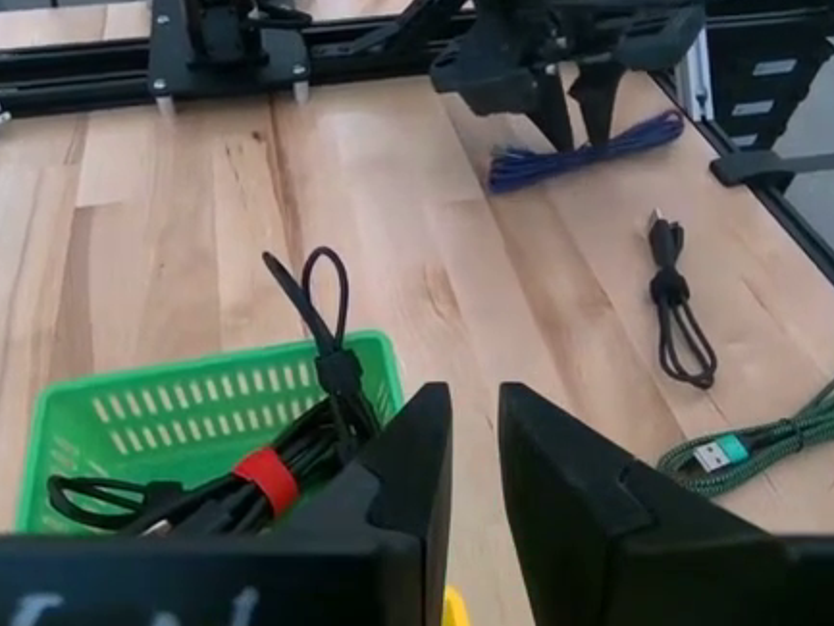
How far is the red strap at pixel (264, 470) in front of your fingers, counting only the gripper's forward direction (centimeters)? Estimated 12 cm.
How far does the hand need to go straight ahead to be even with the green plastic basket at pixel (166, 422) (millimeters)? 158 mm along the approach axis.
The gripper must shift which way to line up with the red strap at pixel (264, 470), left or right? The red strap at pixel (264, 470)? left.
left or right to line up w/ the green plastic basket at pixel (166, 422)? From what I can see, left.
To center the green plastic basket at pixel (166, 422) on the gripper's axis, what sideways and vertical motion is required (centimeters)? Go 13 cm to the left and 10 cm down.
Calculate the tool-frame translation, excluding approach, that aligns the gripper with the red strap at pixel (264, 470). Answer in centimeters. Aligning the claw with the red strap at pixel (264, 470) in the gripper's own frame takes 8 cm to the left and 10 cm down.
